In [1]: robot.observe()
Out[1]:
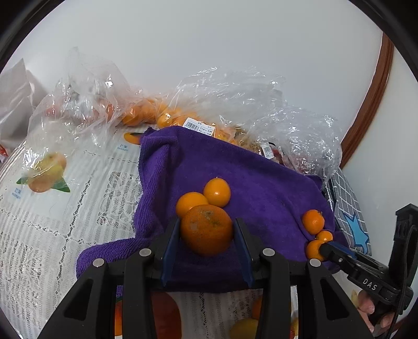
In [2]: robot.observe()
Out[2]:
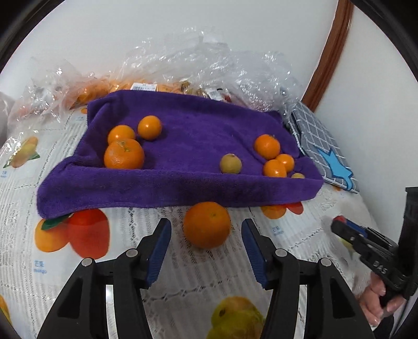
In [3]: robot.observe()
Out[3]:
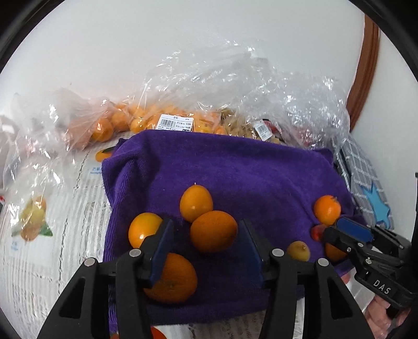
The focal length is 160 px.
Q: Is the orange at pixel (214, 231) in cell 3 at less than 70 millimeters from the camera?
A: No
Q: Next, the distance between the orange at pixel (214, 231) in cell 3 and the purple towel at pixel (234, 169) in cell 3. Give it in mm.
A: My estimate is 126 millimeters.
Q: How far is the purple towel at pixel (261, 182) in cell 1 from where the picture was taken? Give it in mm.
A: The camera is 275 millimeters from the purple towel at pixel (261, 182) in cell 1.
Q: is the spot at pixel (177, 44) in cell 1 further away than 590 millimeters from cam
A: No
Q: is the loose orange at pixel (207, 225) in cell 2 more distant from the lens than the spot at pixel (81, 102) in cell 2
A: No
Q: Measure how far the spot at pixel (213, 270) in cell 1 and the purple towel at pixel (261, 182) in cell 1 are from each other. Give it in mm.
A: Around 206 millimeters.
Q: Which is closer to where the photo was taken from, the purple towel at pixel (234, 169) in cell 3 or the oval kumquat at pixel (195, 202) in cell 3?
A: The oval kumquat, it seems.
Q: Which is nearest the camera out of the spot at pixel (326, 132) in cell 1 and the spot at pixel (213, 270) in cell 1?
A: That's the spot at pixel (213, 270) in cell 1.
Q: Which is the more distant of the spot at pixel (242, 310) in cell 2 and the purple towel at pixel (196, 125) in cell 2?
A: Farther: the purple towel at pixel (196, 125) in cell 2
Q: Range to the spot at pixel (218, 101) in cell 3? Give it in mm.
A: Estimated at 276 millimeters.
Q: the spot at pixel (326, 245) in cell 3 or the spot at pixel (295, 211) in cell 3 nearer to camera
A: The spot at pixel (326, 245) in cell 3 is closer.
